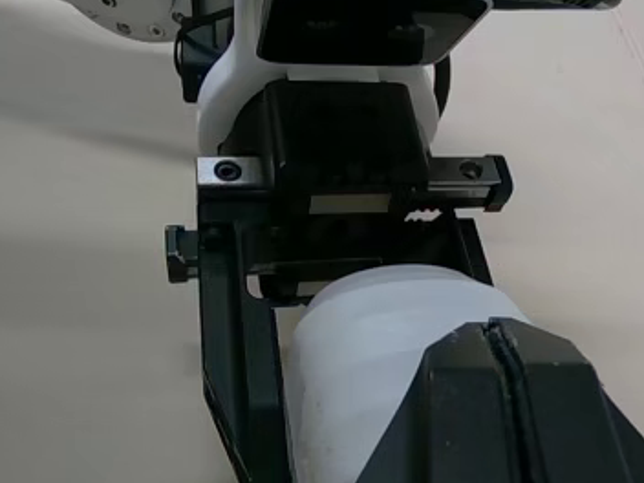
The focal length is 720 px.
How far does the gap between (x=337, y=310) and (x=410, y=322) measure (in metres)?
0.01

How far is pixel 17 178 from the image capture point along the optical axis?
0.26 meters

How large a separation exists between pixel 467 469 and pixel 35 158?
0.776ft

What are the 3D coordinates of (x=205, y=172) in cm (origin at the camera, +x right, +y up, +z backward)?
(-2.4, 1.4, -15.5)

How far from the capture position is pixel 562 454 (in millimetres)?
60

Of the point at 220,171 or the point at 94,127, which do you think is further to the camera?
the point at 94,127

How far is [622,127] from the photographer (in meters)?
0.32

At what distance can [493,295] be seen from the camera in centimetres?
11.5

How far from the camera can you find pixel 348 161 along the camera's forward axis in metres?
0.15

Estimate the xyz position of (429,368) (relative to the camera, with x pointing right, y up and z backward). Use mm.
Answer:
(11, -13, -74)

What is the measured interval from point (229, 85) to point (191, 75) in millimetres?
39

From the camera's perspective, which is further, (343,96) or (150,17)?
(150,17)

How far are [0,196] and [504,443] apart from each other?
226 millimetres

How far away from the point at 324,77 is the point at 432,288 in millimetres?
62

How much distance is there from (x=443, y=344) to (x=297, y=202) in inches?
2.92

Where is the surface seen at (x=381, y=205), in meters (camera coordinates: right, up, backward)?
(0.013, 0.008, -0.156)

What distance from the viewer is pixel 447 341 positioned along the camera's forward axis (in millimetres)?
86

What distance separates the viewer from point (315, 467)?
100 mm

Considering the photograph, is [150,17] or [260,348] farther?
[150,17]

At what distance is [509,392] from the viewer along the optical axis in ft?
0.23

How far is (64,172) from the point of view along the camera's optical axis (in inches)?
10.27
